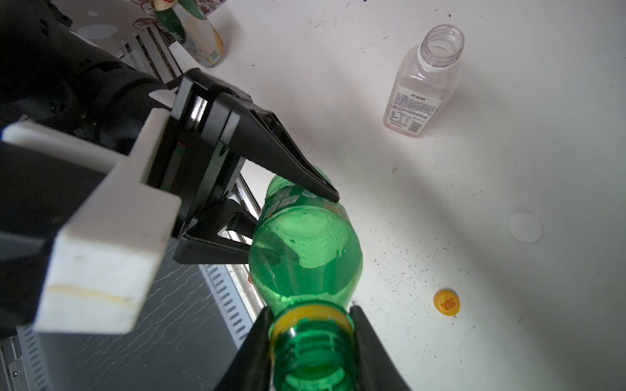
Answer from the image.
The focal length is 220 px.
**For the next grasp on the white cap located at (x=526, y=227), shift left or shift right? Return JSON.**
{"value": "right"}

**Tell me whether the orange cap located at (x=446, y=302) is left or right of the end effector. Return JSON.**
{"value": "right"}

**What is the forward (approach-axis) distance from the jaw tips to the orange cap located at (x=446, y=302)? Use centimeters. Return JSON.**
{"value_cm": 14.6}

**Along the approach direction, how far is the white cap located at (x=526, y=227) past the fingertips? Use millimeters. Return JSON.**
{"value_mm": 195}

